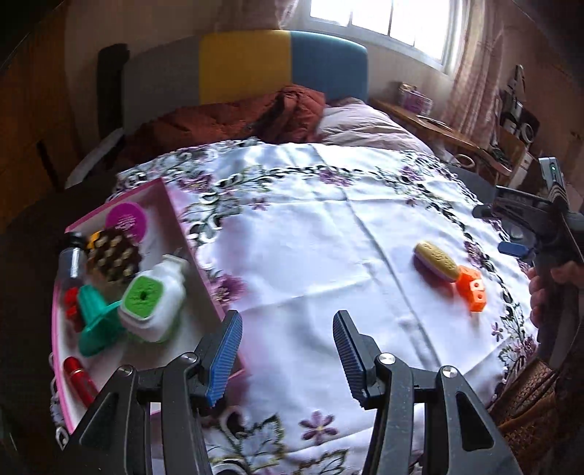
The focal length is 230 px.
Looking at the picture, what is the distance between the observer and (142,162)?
579mm

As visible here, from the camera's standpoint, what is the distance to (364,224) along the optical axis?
0.299 metres

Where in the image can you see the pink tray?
(171, 216)

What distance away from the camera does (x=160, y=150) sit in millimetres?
554

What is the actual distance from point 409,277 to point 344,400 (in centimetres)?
16.5

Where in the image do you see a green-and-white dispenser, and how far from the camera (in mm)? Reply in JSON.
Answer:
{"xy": [153, 298], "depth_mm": 153}

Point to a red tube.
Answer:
(78, 376)

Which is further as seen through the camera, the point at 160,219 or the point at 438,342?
the point at 160,219

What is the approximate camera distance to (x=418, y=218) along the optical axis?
32.8cm

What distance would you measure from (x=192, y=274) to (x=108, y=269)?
3.74 inches

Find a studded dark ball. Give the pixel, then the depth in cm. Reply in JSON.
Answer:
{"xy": [112, 255], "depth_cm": 17.7}

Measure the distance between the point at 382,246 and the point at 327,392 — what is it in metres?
0.192

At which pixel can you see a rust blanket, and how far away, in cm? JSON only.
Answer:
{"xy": [233, 121], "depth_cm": 61.0}

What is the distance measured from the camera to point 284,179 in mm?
349

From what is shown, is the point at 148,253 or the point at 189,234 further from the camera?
the point at 189,234

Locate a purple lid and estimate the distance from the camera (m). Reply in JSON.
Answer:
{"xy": [126, 219], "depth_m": 0.223}

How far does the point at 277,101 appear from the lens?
627mm

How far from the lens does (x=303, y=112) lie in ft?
1.992

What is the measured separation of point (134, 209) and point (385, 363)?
291 millimetres

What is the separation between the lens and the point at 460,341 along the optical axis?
0.610ft

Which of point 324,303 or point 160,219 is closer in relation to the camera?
point 324,303

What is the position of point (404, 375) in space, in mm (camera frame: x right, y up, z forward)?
(41, -42, 62)

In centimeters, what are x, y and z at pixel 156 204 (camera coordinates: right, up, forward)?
(-19.5, 7.7, 29.0)
